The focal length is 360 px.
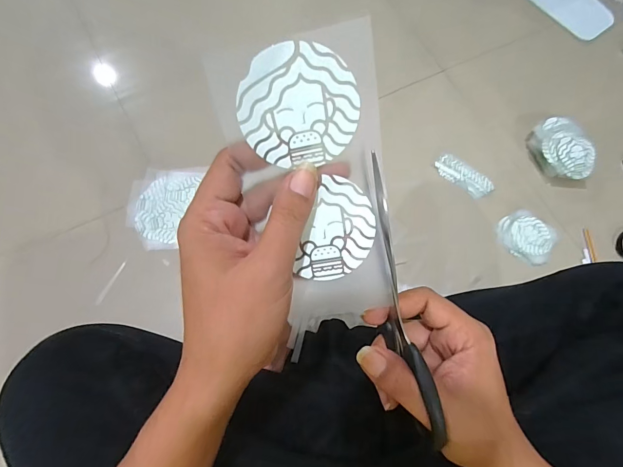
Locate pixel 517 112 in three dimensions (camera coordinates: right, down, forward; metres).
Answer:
(0.425, -0.250, 0.741)

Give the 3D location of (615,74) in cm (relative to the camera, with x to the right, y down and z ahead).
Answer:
(67.8, -35.5, 80.0)

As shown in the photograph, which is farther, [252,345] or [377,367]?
[377,367]

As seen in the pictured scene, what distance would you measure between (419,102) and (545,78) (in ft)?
1.063

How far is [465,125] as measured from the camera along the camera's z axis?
70.6cm

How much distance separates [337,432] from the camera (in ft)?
1.367

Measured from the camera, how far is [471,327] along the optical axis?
10.00 inches

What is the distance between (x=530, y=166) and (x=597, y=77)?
0.322m

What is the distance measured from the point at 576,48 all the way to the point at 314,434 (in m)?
0.955

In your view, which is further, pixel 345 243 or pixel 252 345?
pixel 345 243

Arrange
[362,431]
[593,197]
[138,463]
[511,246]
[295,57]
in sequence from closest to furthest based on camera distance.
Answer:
1. [295,57]
2. [138,463]
3. [362,431]
4. [511,246]
5. [593,197]

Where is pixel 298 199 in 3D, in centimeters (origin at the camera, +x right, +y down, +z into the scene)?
(-0.7, -2.0, 21.1)

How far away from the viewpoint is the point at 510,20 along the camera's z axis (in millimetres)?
790

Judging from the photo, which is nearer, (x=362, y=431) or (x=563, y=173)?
(x=362, y=431)

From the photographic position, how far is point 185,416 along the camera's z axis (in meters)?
0.198

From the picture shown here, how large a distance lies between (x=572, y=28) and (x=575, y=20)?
2.3 centimetres

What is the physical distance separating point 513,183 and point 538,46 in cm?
35.2

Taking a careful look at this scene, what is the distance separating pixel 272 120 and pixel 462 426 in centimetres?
22.1

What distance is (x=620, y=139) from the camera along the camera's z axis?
2.428ft

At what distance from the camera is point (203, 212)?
0.666ft

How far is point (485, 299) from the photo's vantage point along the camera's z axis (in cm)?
44.0

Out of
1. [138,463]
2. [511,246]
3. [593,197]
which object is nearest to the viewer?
[138,463]

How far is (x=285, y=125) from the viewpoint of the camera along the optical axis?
0.674 feet
